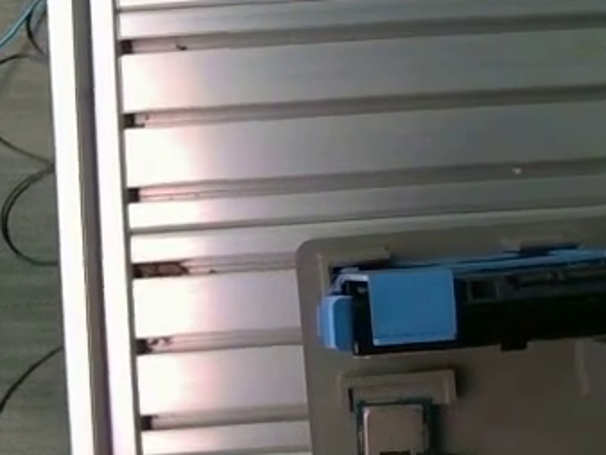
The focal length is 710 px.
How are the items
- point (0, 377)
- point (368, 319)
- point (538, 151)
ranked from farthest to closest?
point (0, 377) → point (538, 151) → point (368, 319)

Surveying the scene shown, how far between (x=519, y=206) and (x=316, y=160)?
11.1 cm

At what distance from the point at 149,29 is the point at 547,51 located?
0.708 ft

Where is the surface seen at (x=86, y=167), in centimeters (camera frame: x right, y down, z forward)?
(-11.4, -3.2, 39.0)

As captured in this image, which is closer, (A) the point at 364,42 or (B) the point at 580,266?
(B) the point at 580,266

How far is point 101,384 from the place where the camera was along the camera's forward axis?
392 mm

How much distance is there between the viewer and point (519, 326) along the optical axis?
219 mm

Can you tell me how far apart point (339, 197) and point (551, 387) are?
5.86 inches

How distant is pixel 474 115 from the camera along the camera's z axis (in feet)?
1.233

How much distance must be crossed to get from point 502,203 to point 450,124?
0.051 metres

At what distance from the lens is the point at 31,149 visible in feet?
4.136

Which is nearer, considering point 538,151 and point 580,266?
point 580,266

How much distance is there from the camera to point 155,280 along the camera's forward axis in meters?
0.385

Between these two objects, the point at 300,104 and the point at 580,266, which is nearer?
the point at 580,266

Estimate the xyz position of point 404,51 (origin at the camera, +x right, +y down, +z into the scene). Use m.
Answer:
(0.055, -0.095, 0.379)

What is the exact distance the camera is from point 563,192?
1.218 feet

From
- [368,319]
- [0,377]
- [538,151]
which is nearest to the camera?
[368,319]

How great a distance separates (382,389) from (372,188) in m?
0.104

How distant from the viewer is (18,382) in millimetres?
1252

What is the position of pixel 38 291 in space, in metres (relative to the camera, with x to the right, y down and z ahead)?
(-0.446, 0.108, 1.253)

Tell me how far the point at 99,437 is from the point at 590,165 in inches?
11.79

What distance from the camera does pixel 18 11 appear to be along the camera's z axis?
127.0cm

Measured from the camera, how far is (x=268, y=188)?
385 millimetres
